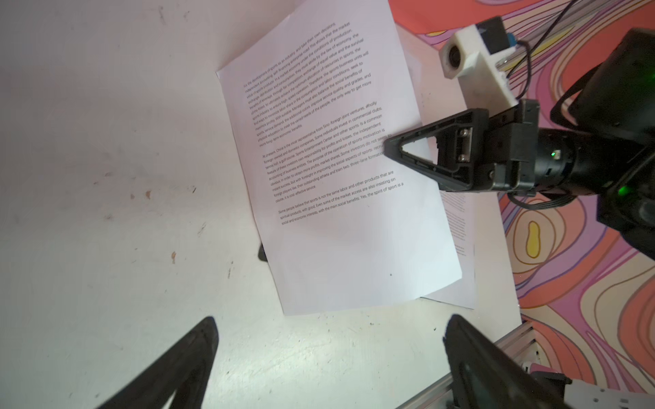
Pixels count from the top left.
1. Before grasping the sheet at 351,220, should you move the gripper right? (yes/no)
Yes
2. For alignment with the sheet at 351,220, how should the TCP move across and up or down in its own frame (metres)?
Right: 0.026 metres, down: 0.041 metres
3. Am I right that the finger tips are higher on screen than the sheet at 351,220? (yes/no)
No
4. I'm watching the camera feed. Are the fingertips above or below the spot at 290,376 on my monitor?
Above
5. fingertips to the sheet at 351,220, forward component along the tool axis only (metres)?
0.149 metres
